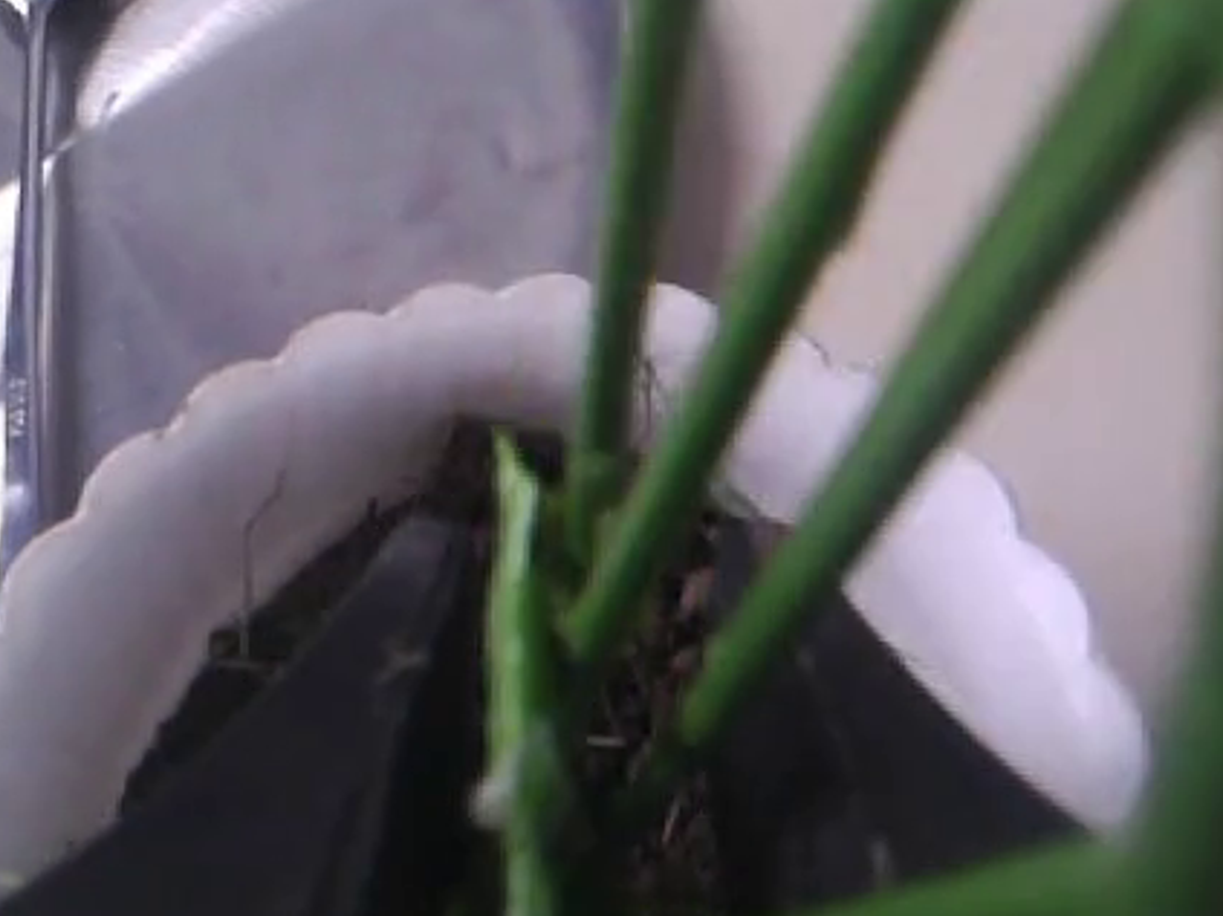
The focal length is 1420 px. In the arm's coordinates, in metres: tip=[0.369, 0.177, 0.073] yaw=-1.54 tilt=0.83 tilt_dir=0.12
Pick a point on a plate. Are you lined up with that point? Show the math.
Plate: pixel (336, 76)
Spot straight below the gripper: (652, 767)
Error right in the picture ≈ -0.059 m
Error up in the picture ≈ 0.124 m
Picture right, in the arm's axes = (cos(yaw), sin(yaw)) = (cos(-1.54), sin(-1.54)) = (0.031, -1.000)
Picture up, in the arm's axes = (-sin(yaw), cos(yaw)) = (1.000, 0.031)
Move = error right · picture right + error up · picture up = -0.059 · (0.031, -1.000) + 0.124 · (1.000, 0.031) = (0.122, 0.063) m
New position = tip + move = (0.369, 0.177) + (0.122, 0.063) = (0.491, 0.240) m
Length of the move = √(0.122² + 0.063²) = 0.137 m
Lined up (within 0.02 m)? 0.137 ≥ 0.02, so no
